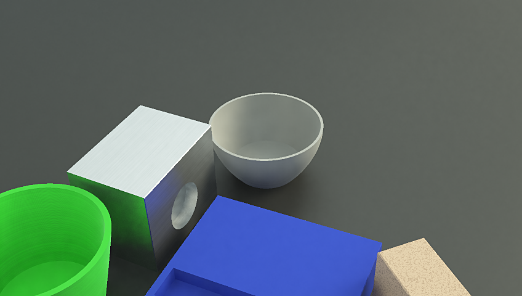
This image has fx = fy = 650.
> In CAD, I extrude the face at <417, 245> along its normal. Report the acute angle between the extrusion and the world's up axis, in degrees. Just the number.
0
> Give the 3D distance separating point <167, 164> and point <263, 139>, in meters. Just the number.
0.148
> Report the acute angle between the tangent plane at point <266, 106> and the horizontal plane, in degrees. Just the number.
76
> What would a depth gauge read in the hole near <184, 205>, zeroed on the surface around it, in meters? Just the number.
0.011
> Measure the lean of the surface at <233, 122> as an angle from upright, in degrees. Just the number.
21
